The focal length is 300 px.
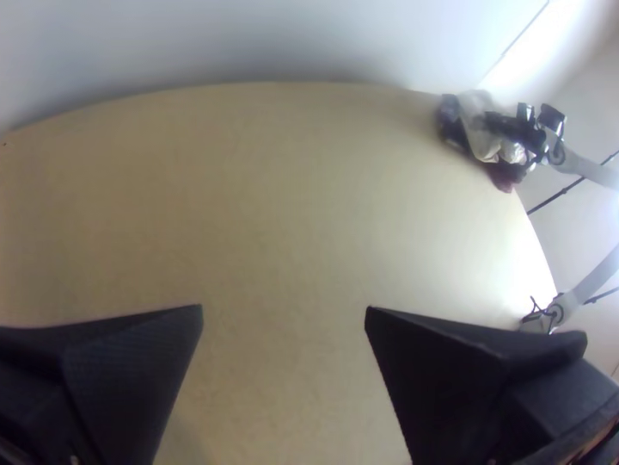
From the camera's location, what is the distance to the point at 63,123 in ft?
1.147

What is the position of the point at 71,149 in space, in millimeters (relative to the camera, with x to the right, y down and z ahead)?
(-368, -135, 341)

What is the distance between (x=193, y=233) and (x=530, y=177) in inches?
61.60

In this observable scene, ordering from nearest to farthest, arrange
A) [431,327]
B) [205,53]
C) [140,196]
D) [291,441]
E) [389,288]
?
[431,327]
[291,441]
[140,196]
[389,288]
[205,53]

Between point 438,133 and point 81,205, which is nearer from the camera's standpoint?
point 81,205

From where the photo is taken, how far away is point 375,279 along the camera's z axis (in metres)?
0.434

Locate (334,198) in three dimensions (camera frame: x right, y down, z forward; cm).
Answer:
(3.9, -5.4, 46.7)

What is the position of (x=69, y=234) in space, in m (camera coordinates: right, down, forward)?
(-0.317, 0.001, 0.299)

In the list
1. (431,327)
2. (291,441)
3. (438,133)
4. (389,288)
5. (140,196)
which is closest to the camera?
(431,327)

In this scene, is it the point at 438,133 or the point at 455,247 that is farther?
the point at 438,133

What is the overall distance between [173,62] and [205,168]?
309 millimetres

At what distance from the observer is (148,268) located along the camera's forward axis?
0.326 metres

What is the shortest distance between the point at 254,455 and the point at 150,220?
33.0 centimetres

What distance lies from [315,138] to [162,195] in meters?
0.279

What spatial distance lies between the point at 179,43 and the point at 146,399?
0.627 meters

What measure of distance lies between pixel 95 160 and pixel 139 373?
42.5 cm

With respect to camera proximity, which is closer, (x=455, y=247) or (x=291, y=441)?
(x=291, y=441)

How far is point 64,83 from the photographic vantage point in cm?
38.8

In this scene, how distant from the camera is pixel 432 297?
1.509 ft

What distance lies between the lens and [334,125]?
1.779ft

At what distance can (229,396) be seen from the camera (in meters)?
0.302

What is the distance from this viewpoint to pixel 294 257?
15.85 inches

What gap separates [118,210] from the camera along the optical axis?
33.8 centimetres
